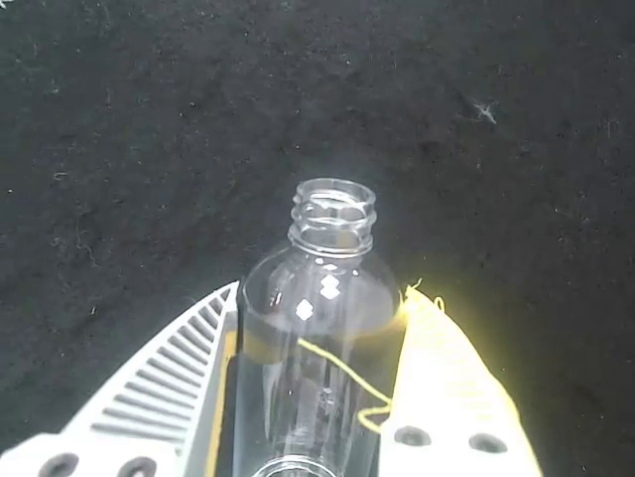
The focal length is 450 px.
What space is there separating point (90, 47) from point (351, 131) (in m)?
0.137

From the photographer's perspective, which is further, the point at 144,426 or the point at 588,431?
the point at 588,431

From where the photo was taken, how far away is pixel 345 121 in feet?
0.746

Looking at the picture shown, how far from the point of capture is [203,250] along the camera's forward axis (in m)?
0.197

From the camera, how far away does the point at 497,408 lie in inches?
3.41

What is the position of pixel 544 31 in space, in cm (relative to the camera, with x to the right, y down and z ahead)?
(13.7, -11.6, 26.1)

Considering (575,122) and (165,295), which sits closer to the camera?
(165,295)

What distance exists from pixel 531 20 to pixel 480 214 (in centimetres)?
13.2

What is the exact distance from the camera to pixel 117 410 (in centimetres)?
8.4

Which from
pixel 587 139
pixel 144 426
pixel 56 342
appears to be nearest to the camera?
pixel 144 426

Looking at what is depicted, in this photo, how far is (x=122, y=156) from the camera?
0.209 m

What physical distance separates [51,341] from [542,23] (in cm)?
30.2

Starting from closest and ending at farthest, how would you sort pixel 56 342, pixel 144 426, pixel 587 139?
1. pixel 144 426
2. pixel 56 342
3. pixel 587 139

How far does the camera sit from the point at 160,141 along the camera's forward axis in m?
0.213

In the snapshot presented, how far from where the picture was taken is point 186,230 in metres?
0.199

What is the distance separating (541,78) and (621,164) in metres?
0.062

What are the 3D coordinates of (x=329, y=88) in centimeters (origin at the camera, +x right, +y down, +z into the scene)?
(1.2, -7.4, 23.3)

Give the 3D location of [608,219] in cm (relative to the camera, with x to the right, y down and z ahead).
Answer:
(15.0, -0.7, 22.4)

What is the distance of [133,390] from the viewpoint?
90 mm

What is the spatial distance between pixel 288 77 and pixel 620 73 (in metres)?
0.191

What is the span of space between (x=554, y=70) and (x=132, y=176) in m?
0.231

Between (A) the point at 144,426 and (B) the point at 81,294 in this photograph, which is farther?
(B) the point at 81,294

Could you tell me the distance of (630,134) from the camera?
244 mm
